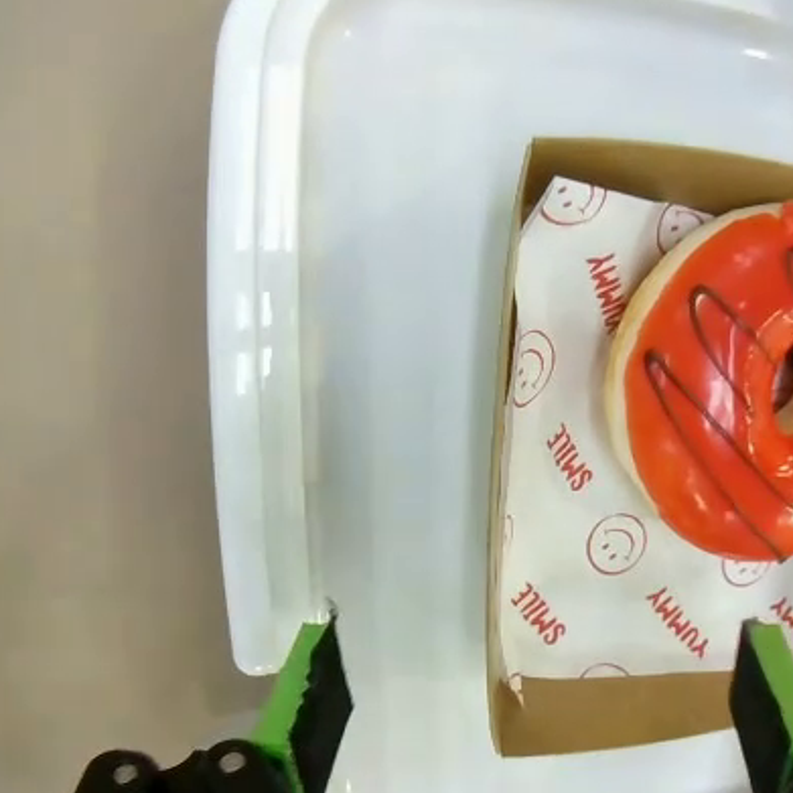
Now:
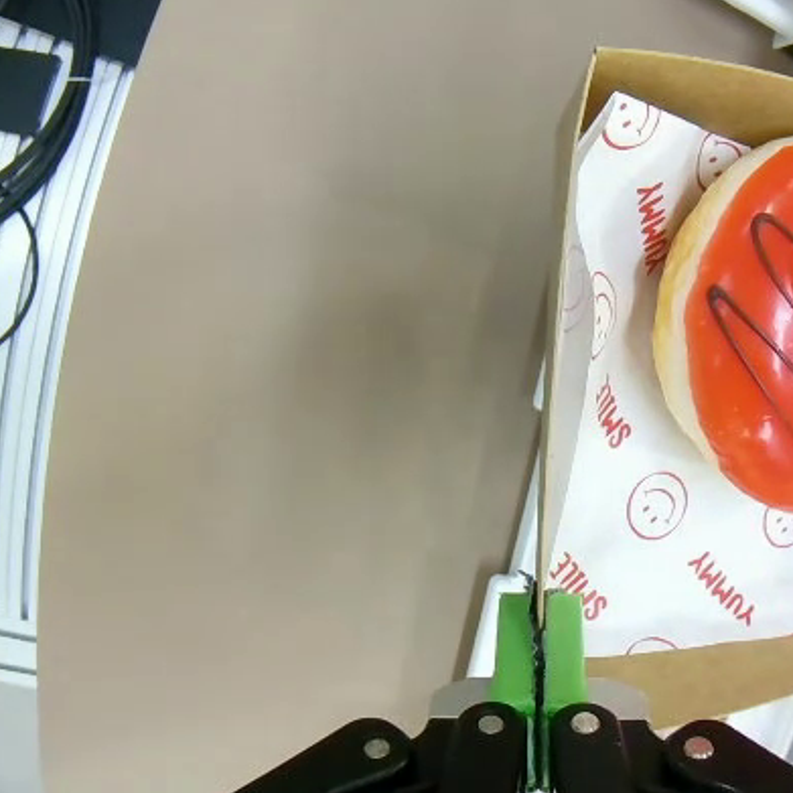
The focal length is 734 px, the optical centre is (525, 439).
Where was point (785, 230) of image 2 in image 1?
moved
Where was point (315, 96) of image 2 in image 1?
out of view
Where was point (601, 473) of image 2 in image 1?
moved
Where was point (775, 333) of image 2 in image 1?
moved
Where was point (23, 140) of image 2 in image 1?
out of view
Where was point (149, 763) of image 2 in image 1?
out of view
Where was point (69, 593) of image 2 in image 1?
out of view
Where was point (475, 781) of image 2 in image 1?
on the gripper
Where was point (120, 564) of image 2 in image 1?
out of view
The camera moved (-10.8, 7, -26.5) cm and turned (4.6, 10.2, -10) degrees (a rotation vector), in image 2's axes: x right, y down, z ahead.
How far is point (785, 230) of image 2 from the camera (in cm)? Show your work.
Match in image 1: it moved, so can't triangulate
Depth by eye ≈ 13.6 cm
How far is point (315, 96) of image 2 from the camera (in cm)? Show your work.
Match in image 1: out of view, so can't triangulate
Depth by eye ≈ 34.3 cm
